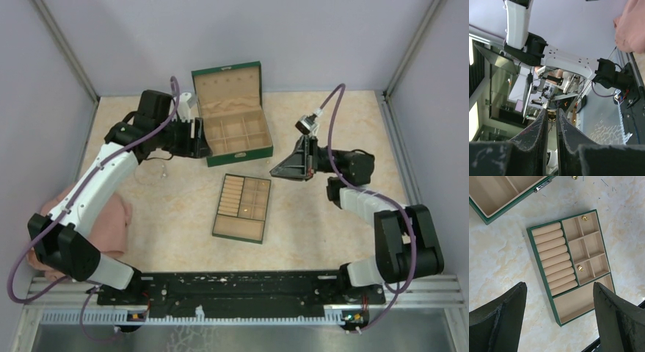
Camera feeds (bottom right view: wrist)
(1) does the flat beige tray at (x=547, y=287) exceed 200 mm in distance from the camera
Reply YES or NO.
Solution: YES
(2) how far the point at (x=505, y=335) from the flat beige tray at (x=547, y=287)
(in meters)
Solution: ~0.276 m
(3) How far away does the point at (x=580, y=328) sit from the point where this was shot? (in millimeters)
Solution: 425 mm or so.
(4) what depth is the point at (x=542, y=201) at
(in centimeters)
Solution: It's 36.0 cm away.
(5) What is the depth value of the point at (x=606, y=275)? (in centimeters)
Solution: Close to 41.7 cm.
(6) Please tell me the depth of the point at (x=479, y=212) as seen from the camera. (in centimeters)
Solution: Approximately 27.0 cm.
